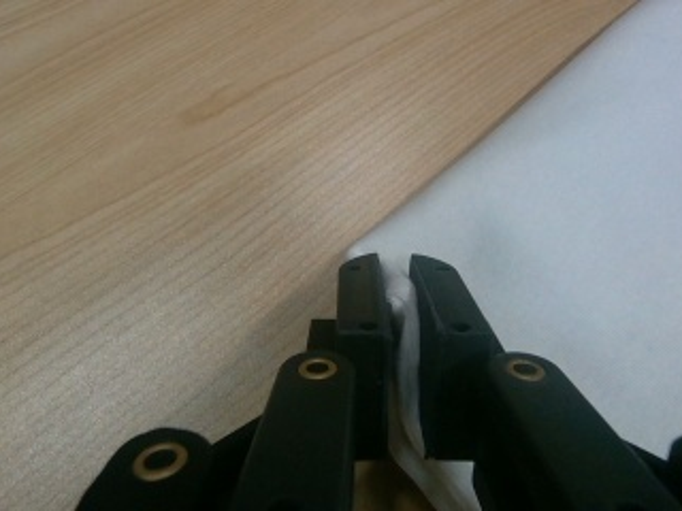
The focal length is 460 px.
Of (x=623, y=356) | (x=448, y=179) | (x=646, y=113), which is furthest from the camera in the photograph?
(x=646, y=113)

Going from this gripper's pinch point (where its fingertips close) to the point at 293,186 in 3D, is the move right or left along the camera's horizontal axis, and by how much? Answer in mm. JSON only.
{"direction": "left", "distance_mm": 25}

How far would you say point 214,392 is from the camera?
103 millimetres

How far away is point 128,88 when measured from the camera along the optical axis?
0.139 meters

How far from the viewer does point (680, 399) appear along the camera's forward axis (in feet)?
0.296

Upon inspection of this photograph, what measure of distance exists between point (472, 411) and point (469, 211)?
5.3 cm

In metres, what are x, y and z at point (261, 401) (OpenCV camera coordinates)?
(-0.018, 0.033, 0.103)

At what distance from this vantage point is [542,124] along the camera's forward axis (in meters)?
0.136

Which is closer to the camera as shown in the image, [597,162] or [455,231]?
[455,231]

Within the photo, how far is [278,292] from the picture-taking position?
115mm

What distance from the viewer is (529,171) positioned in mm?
122

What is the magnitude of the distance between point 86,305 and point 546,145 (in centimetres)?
12.8

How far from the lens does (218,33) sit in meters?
0.153

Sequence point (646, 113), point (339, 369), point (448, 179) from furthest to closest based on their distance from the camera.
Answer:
point (646, 113) > point (448, 179) > point (339, 369)

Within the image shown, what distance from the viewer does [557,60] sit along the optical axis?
16.5 cm

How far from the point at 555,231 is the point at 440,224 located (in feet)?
0.094

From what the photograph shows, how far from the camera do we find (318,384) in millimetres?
67

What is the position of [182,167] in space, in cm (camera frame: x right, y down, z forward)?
(-4.4, -2.5, 12.8)

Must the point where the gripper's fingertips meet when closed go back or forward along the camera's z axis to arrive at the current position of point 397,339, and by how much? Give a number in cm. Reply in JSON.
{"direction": "back", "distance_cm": 2.6}

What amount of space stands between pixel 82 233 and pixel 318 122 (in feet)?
0.237

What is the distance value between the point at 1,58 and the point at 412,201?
0.131 metres

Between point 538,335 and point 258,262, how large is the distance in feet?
0.221

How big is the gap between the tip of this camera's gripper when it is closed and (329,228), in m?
0.024

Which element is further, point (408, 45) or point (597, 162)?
point (408, 45)

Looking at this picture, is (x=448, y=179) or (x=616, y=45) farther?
(x=616, y=45)

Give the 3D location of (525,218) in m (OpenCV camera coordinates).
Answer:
(0.045, -0.009, 0.112)

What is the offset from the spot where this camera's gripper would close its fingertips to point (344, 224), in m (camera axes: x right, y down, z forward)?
(-0.011, -0.015, 0.013)
